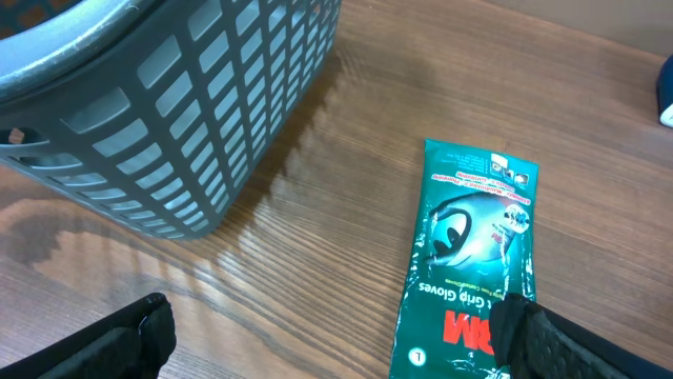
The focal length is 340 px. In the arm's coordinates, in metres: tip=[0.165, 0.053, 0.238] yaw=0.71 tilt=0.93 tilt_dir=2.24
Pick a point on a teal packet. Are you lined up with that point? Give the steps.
Teal packet: at (470, 262)
Spot straight below the gripper: (319, 348)
Gap right in the picture ≈ 0.154 m
Gap up in the picture ≈ 0.083 m
Picture right, in the arm's axes = (cos(yaw), sin(yaw)) = (cos(0.71), sin(0.71)) = (0.758, 0.652)
Picture up, in the arm's axes = (-sin(yaw), cos(yaw)) = (-0.652, 0.758)
Move = gap right × picture right + gap up × picture up = 0.154 × (0.758, 0.652) + 0.083 × (-0.652, 0.758) = (0.063, 0.163) m
Goal = tip + move = (0.165, 0.053) + (0.063, 0.163) = (0.228, 0.216) m
Distance to move = √(0.063² + 0.163²) = 0.175 m
Lined up (within 0.02 m)? 0.175 ≥ 0.02, so no
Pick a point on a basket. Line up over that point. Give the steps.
Basket: at (153, 87)
Spot straight below the gripper: (319, 348)
Gap right in the picture ≈ -0.087 m
Gap up in the picture ≈ 0.104 m
Picture right, in the arm's axes = (cos(yaw), sin(yaw)) = (cos(0.71), sin(0.71)) = (0.758, 0.652)
Picture up, in the arm's axes = (-sin(yaw), cos(yaw)) = (-0.652, 0.758)
Move = gap right × picture right + gap up × picture up = -0.087 × (0.758, 0.652) + 0.104 × (-0.652, 0.758) = (-0.134, 0.022) m
Goal = tip + move = (0.165, 0.053) + (-0.134, 0.022) = (0.031, 0.075) m
Distance to move = √((-0.134)² + 0.022²) = 0.136 m
Lined up already (within 0.02 m)? 0.136 ≥ 0.02, so no
